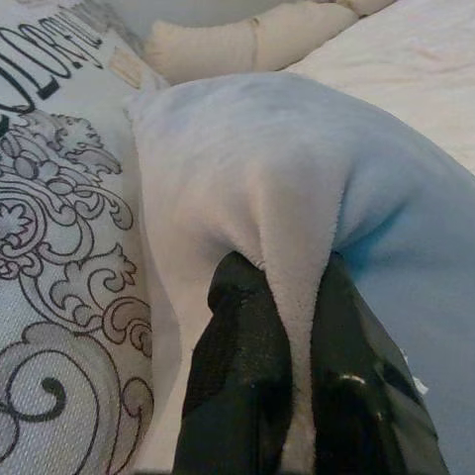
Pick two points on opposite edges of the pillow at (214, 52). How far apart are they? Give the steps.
Real span ≈ 24.3 cm
Opposite edges: (145, 52), (254, 52)
Apparent span = 254 - 145 = 109 px
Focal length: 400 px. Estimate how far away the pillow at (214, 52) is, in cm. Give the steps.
Distance from the camera = focal length * real span / apparent span = 400 * 24.3 / 109 = 89.2 cm
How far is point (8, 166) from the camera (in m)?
0.199
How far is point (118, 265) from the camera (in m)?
0.210
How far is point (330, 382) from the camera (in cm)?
5.9
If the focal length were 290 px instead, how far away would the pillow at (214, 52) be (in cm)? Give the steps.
Distance from the camera = focal length * real span / apparent span = 290 * 24.3 / 109 = 64.7 cm
